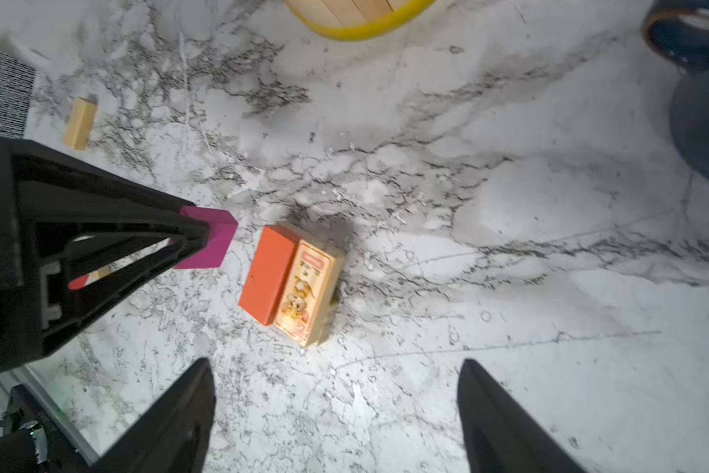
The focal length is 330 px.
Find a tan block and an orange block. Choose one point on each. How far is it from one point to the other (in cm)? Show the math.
Tan block: pixel (307, 299), depth ≈ 21.2 cm
Orange block: pixel (267, 273), depth ≈ 23.0 cm
Difference across the image ≈ 3.2 cm
Depth difference = 23.0 - 21.2 = 1.8 cm
Distance = √(difference across the image² + depth difference²) = √(3.2² + 1.8²) = 3.7 cm
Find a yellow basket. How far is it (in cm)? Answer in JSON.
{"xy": [363, 1], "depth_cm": 20.3}
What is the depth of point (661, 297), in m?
0.15
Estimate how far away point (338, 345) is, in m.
0.23
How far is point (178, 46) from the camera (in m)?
0.35
